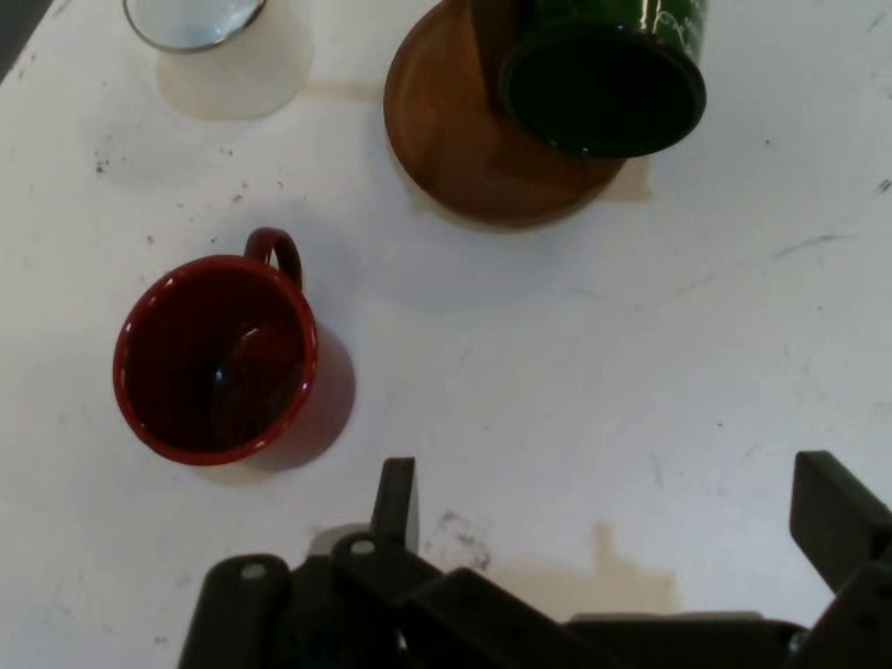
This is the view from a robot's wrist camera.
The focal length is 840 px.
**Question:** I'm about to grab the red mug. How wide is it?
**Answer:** 4.1 inches

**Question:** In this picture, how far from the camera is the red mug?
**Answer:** 18.9 inches

